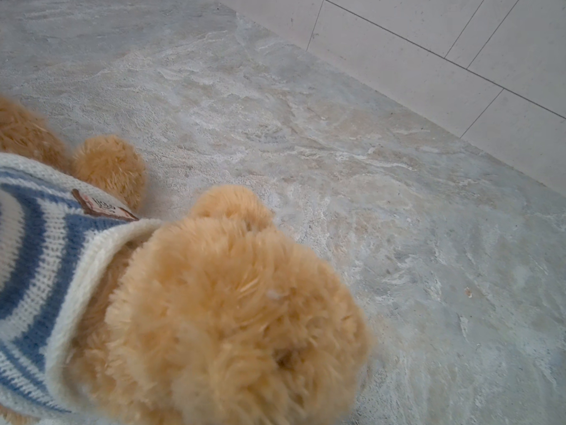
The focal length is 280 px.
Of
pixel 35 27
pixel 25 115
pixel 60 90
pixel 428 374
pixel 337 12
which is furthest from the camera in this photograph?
pixel 337 12

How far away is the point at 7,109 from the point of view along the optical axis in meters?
0.200

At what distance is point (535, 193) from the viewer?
500mm

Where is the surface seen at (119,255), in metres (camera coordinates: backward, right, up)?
(-0.100, -0.064, -0.015)

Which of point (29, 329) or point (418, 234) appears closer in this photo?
point (29, 329)

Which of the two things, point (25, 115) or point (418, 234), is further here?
point (418, 234)

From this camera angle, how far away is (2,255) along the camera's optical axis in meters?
0.071

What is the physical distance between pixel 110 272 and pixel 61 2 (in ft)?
2.023

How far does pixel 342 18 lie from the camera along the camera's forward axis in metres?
0.584

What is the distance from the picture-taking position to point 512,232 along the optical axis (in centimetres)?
41.9

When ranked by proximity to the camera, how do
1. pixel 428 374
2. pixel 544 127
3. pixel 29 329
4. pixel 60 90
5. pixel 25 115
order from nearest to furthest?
pixel 29 329 < pixel 25 115 < pixel 428 374 < pixel 60 90 < pixel 544 127

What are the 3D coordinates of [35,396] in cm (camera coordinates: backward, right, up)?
(-8.7, -9.6, -6.6)

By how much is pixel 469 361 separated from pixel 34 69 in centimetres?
58.5

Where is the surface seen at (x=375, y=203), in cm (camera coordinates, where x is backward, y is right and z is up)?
(-37.5, 10.8, 0.7)

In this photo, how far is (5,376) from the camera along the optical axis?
8.4cm

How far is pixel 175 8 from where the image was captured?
0.577m

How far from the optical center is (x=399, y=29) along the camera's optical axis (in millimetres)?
552

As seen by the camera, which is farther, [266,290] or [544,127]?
[544,127]

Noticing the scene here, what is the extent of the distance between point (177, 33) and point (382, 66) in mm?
375

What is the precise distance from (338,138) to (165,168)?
0.833 ft

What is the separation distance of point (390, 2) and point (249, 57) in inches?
9.47

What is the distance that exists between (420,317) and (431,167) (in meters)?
0.246

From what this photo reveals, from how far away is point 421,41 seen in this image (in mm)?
545
